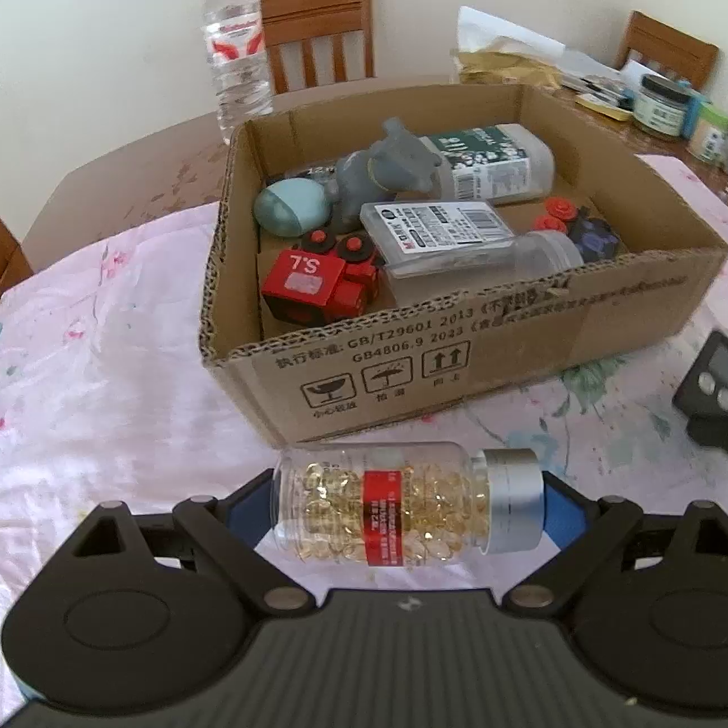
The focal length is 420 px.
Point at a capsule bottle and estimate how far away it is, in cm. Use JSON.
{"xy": [397, 507], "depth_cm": 12.1}
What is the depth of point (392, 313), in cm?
13.9
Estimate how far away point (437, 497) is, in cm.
12.4
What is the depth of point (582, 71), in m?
0.869
